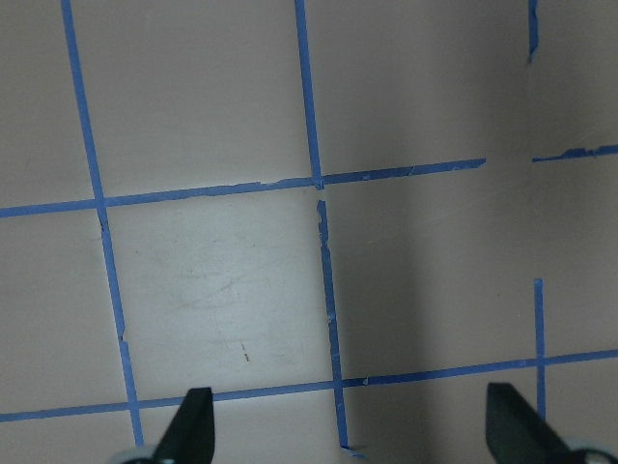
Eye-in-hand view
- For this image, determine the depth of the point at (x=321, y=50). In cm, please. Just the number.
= 47.4
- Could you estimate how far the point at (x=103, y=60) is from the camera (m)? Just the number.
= 0.471
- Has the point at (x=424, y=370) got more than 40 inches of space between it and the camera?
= no
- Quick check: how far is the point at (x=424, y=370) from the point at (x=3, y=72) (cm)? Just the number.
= 57.0
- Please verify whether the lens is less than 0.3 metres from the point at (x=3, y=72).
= no
